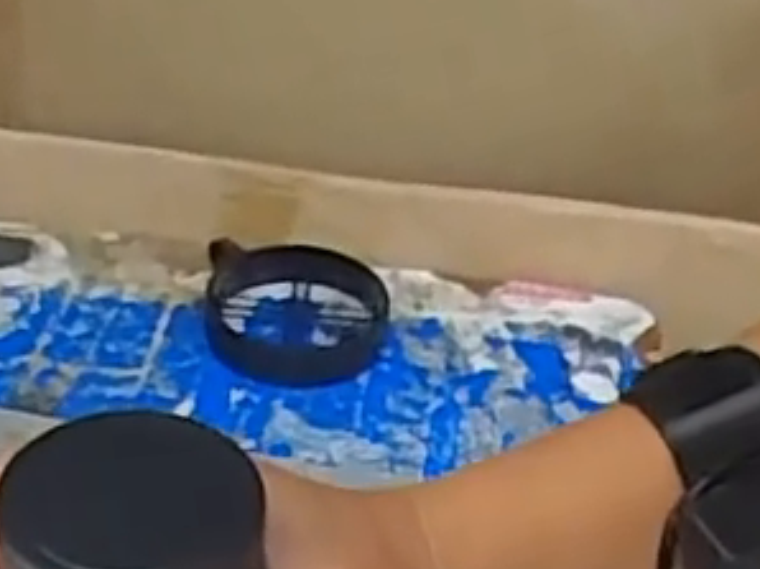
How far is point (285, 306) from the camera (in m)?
0.776
